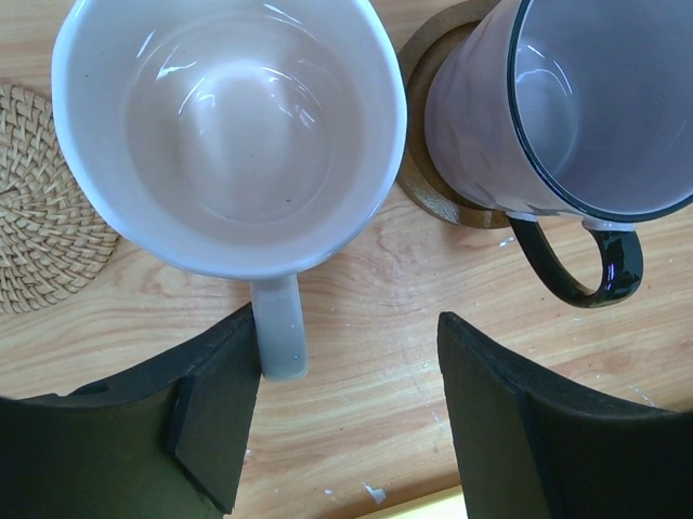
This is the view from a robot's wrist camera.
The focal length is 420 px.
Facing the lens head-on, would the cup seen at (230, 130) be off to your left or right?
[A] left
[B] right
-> B
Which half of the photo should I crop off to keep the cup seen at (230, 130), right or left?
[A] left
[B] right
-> B
